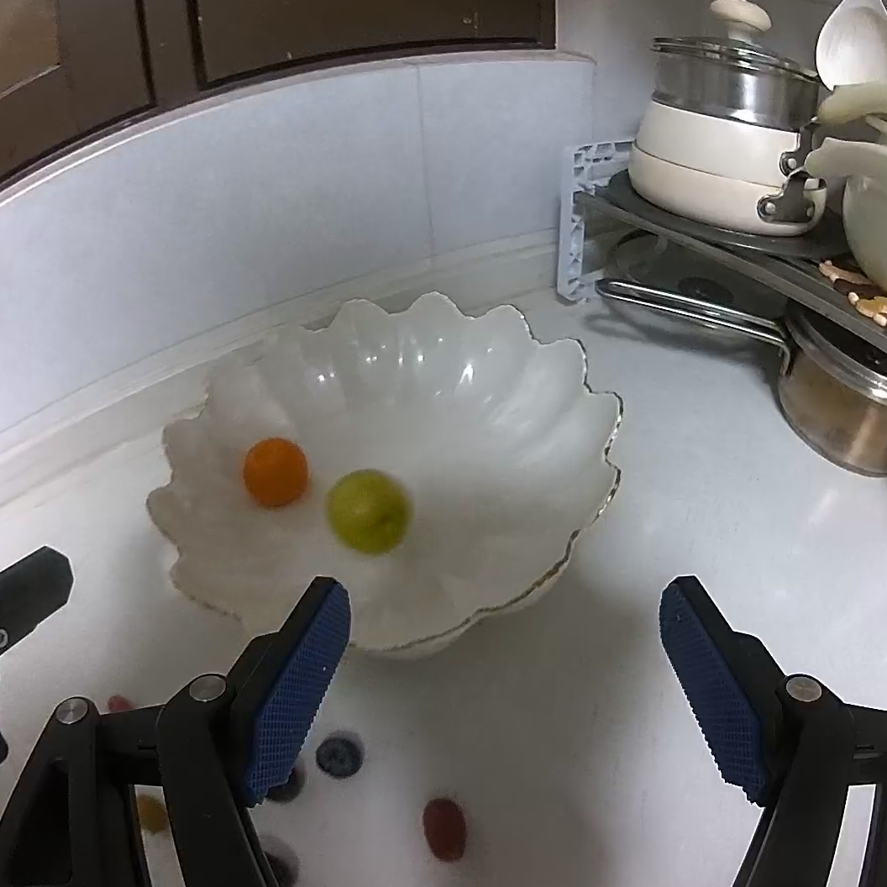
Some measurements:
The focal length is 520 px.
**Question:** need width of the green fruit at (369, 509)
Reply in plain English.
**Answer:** A grasp on the green fruit at (369, 509) requires a jaw opening of about 1.9 inches.

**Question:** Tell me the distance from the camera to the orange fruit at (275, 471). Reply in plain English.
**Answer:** Along the camera's viewing axis, the orange fruit at (275, 471) is 12.0 inches out.

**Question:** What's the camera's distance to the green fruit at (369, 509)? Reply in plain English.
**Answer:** The depth of the green fruit at (369, 509) is 10.7 inches.

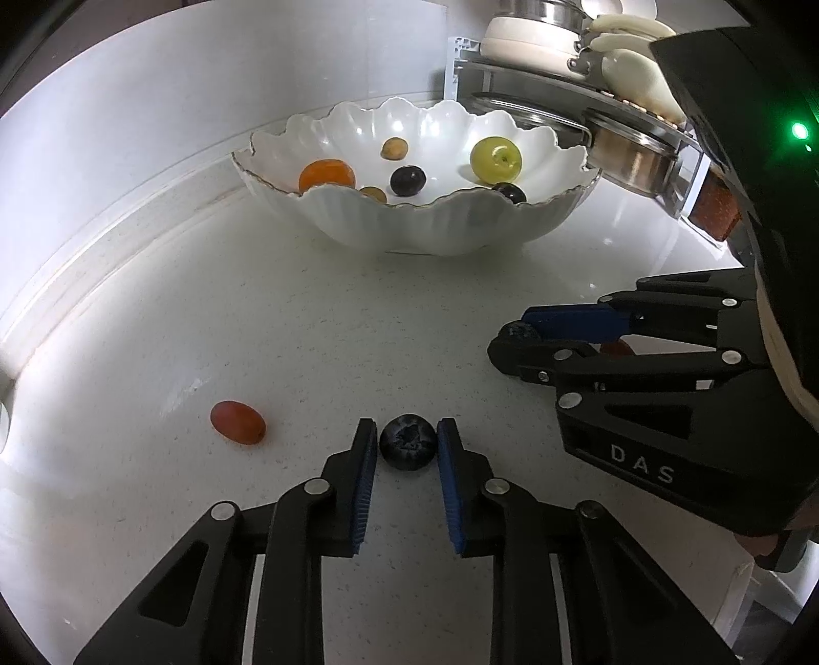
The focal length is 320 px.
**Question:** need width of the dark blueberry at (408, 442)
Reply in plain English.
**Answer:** A grasp on the dark blueberry at (408, 442) requires a jaw opening of about 0.8 inches.

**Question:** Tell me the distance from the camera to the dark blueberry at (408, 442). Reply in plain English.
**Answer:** Along the camera's viewing axis, the dark blueberry at (408, 442) is 4.5 inches out.

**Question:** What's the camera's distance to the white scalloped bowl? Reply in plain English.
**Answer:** The depth of the white scalloped bowl is 5.1 inches.

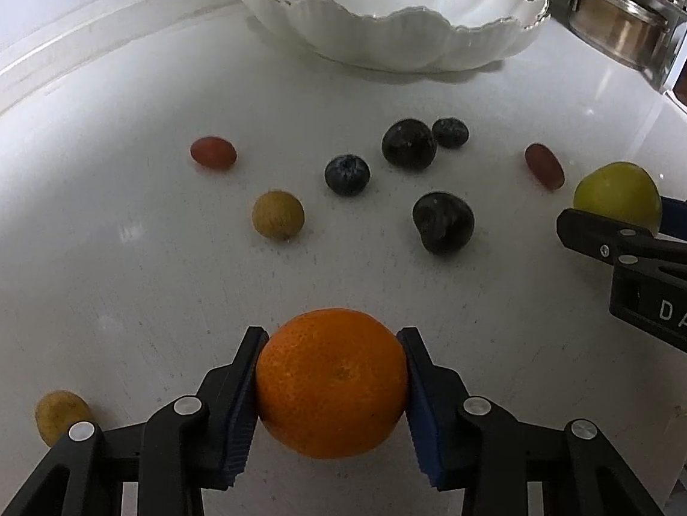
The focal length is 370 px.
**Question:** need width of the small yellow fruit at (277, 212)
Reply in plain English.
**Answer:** A grasp on the small yellow fruit at (277, 212) requires a jaw opening of about 0.9 inches.

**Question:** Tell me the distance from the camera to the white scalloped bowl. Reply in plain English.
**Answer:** Along the camera's viewing axis, the white scalloped bowl is 13.1 inches out.

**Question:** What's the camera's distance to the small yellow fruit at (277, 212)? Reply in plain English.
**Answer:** The depth of the small yellow fruit at (277, 212) is 6.1 inches.

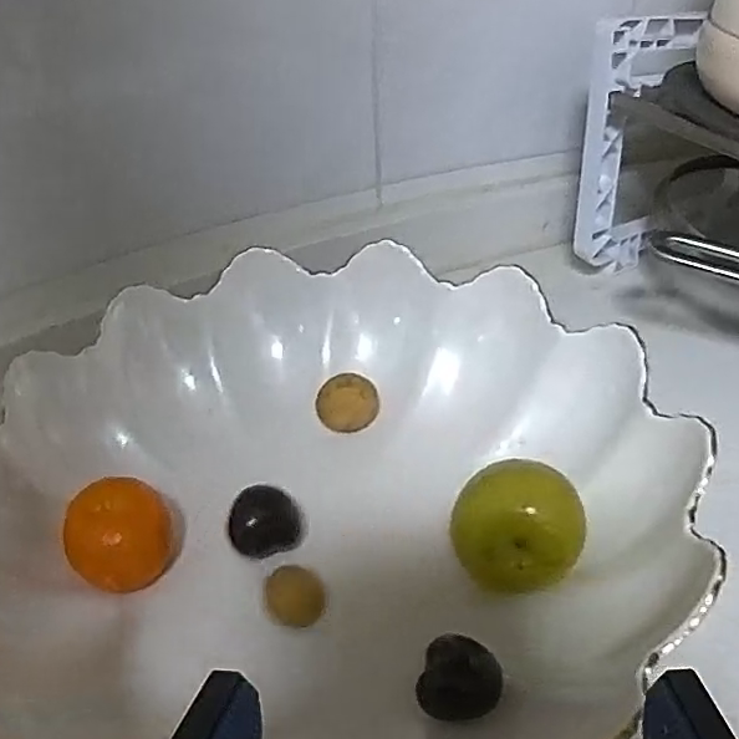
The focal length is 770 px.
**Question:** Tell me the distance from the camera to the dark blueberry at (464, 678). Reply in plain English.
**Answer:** Along the camera's viewing axis, the dark blueberry at (464, 678) is 9.1 inches out.

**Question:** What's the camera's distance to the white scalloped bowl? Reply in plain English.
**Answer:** The depth of the white scalloped bowl is 13.1 inches.

